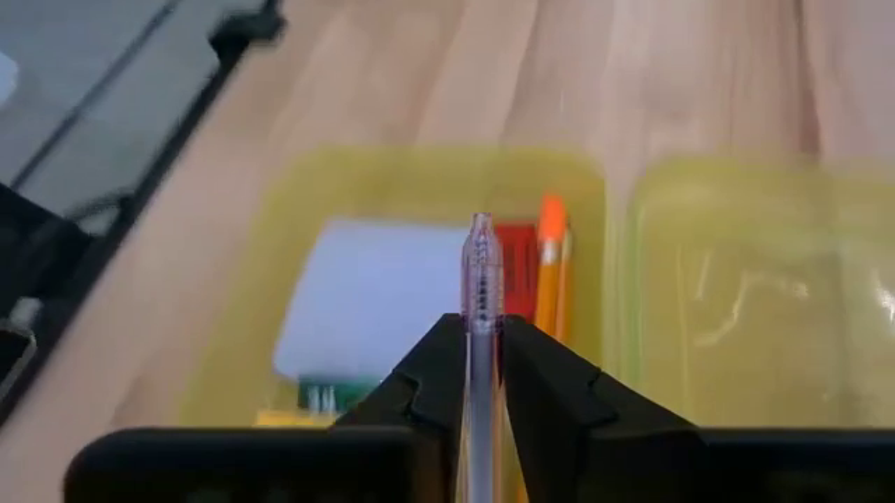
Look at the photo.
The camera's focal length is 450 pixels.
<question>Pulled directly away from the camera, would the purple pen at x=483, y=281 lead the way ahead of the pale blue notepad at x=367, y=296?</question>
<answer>no</answer>
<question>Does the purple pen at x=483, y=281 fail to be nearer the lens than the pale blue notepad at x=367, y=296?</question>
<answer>no</answer>
